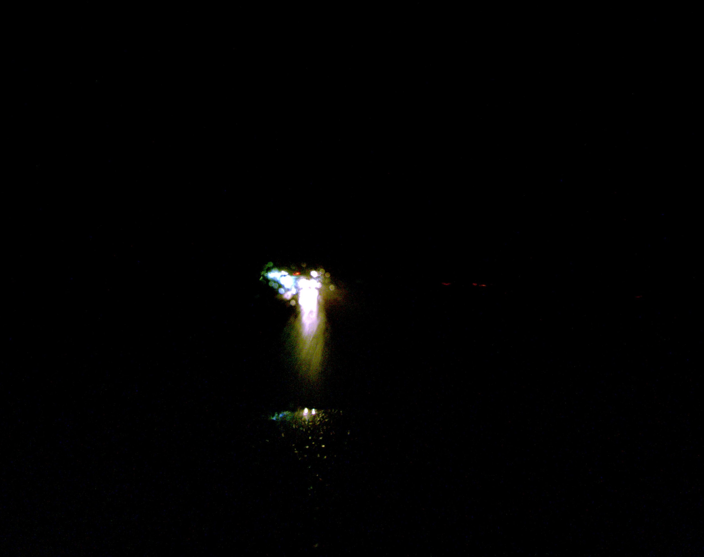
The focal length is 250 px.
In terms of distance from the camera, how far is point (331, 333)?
7593mm

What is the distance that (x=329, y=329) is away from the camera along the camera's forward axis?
26.8 feet

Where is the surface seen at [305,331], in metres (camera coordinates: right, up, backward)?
(-1.56, -1.64, -8.02)

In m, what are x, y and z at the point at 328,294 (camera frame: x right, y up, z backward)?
(-2.37, -1.23, -23.37)

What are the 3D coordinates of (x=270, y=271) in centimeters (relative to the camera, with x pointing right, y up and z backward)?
(-1065, 130, -3185)

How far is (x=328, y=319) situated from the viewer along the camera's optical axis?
1017 centimetres

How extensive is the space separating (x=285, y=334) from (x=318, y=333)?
40.8 inches

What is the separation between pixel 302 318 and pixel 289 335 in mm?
2977

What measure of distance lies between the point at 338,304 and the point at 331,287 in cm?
1990

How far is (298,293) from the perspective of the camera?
25.1 metres

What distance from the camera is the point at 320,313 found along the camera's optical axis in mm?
12049

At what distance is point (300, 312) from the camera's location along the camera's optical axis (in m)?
12.8

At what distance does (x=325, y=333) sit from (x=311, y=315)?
12.2 feet

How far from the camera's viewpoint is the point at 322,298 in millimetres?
19513

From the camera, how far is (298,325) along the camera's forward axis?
920cm

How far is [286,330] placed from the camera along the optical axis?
27.7ft
